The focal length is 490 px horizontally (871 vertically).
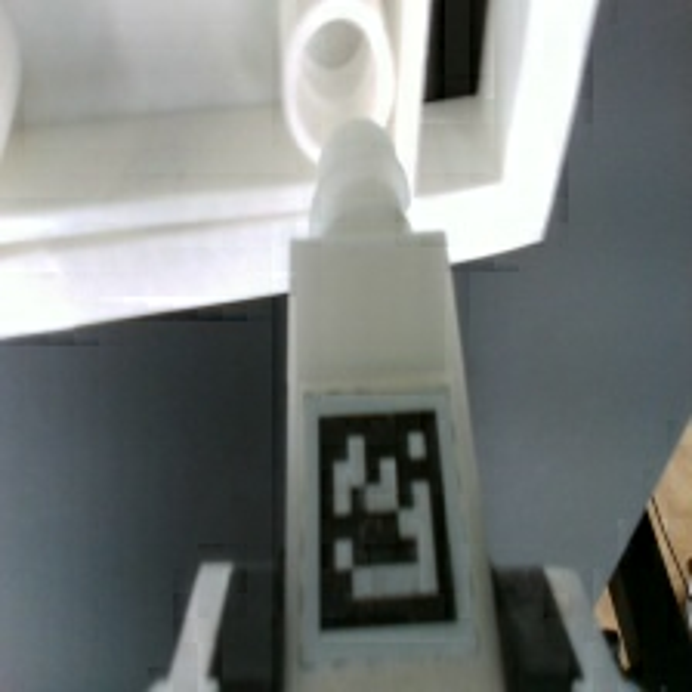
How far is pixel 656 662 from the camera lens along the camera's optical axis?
68.8 centimetres

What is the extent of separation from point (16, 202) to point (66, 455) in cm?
12.1

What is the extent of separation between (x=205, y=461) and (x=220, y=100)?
13.4cm

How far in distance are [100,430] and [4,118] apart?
4.74 inches

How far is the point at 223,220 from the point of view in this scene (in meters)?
0.162

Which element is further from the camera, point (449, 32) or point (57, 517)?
point (57, 517)

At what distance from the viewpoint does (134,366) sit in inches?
9.03

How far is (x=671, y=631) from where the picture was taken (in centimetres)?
69.7

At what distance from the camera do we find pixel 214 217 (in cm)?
16.1

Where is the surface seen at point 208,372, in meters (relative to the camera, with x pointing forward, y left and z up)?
(0.237, 0.069, -0.009)

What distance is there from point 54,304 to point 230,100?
0.071 metres

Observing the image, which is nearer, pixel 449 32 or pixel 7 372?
pixel 449 32

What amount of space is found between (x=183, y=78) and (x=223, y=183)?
2.7 centimetres

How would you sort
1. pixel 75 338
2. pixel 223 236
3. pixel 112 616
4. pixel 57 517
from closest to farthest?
pixel 223 236 < pixel 75 338 < pixel 57 517 < pixel 112 616

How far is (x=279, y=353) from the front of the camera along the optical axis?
9.34 inches

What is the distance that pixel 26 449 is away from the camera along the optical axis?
0.246m

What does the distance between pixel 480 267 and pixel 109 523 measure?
0.222m

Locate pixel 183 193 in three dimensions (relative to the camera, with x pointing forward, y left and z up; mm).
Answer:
(157, 54, 27)

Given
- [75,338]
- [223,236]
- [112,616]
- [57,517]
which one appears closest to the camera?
[223,236]

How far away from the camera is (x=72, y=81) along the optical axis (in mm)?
162

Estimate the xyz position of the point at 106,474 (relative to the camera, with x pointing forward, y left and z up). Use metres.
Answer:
(0.263, 0.131, -0.040)

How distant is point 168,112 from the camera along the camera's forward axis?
0.170 meters
